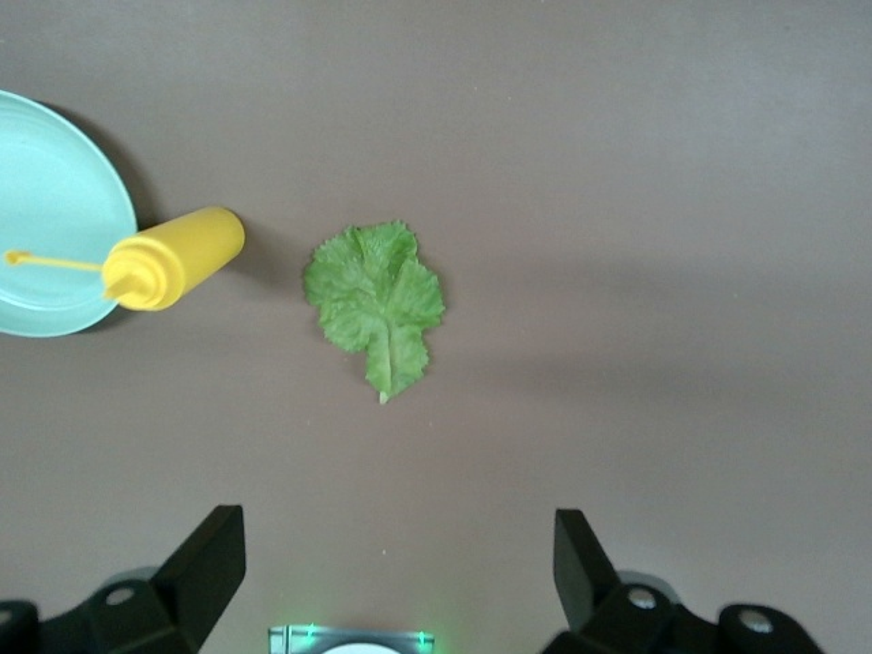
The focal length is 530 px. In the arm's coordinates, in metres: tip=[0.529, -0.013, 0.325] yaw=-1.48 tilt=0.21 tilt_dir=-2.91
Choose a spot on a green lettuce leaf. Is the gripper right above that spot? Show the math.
Green lettuce leaf: pixel (374, 293)
Going straight down, the gripper lands at: (412, 282)
Offset right in the image ≈ -0.034 m
Offset up in the image ≈ -0.010 m
Image right, in the arm's axes = (cos(yaw), sin(yaw)) = (cos(-1.48), sin(-1.48)) = (0.091, -0.996)
Image up, in the arm's axes = (-sin(yaw), cos(yaw)) = (0.996, 0.091)
Move = offset right · image right + offset up · image up = -0.034 · (0.091, -0.996) + (-0.010) · (0.996, 0.091) = (-0.013, 0.033) m
Target = tip + move = (0.529, -0.013) + (-0.013, 0.033) = (0.516, 0.020) m
Distance to move = √((-0.013)² + 0.033²) = 0.035 m
Lined up (within 0.02 m)? 0.035 ≥ 0.02, so no
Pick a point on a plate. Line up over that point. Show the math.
Plate: pixel (64, 200)
Going straight down, the gripper lands at: (412, 282)
Offset right in the image ≈ -0.290 m
Offset up in the image ≈ 0.073 m
Image right, in the arm's axes = (cos(yaw), sin(yaw)) = (cos(-1.48), sin(-1.48)) = (0.091, -0.996)
Image up, in the arm's axes = (-sin(yaw), cos(yaw)) = (0.996, 0.091)
Move = offset right · image right + offset up · image up = -0.290 · (0.091, -0.996) + 0.073 · (0.996, 0.091) = (0.046, 0.295) m
Target = tip + move = (0.529, -0.013) + (0.046, 0.295) = (0.575, 0.282) m
Distance to move = √(0.046² + 0.295²) = 0.299 m
Lined up before the move (within 0.02 m)? 0.299 ≥ 0.02, so no
